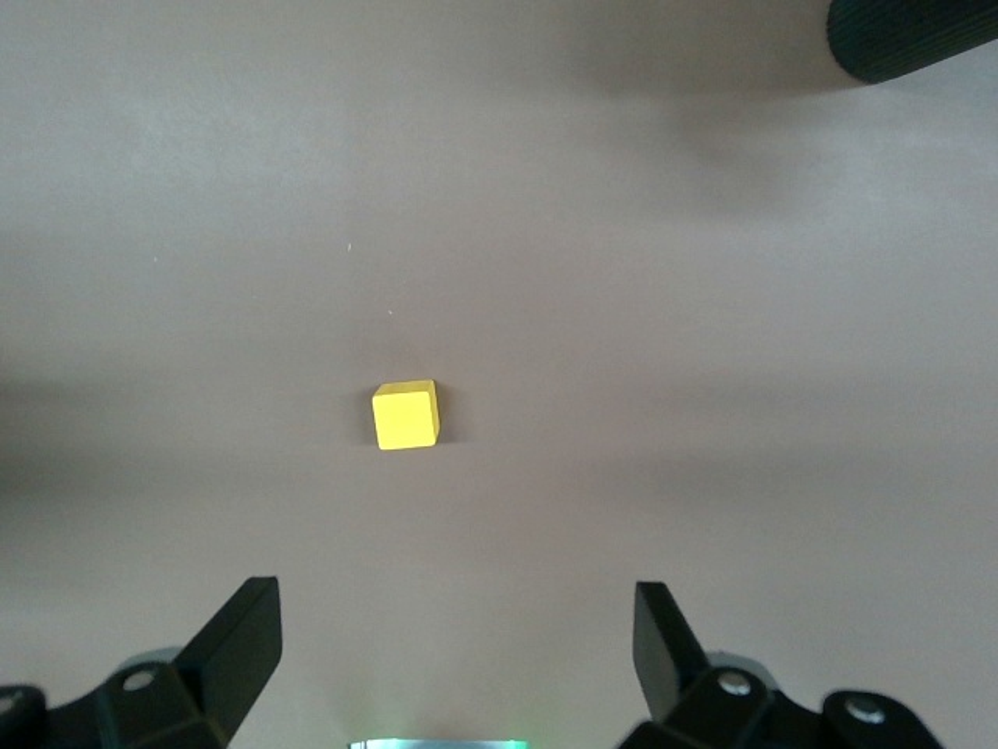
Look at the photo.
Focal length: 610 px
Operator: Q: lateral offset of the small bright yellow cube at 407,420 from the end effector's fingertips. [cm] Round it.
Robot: 7 left
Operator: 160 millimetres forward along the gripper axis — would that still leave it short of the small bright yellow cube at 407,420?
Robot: Yep.
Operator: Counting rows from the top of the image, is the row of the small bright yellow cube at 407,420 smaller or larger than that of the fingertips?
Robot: Smaller.
